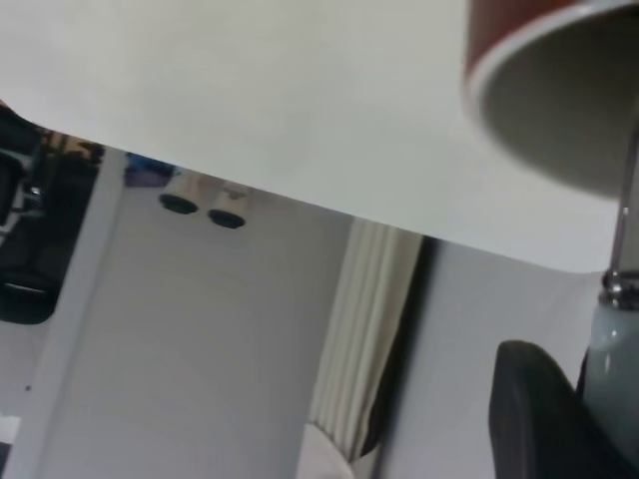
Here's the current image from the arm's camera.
### Camera-to-point at 21,449 range? Reply in plain English.
Approximately 1.56m.

### How far off is the point at 422,443 from whoever took this picture? Reply in plain English.
Looks like 1.07m.

### Give me the depth of the point at 307,464. Reply in plain English.
Estimated at 1.34m.

### what is distance of the point at 373,305 to the camera
Reply in plain English.
Roughly 1.31m.

### I need the depth offset of the point at 17,348 relative to the point at 224,452, please. Reply in plain English.
Looks like 0.67m.

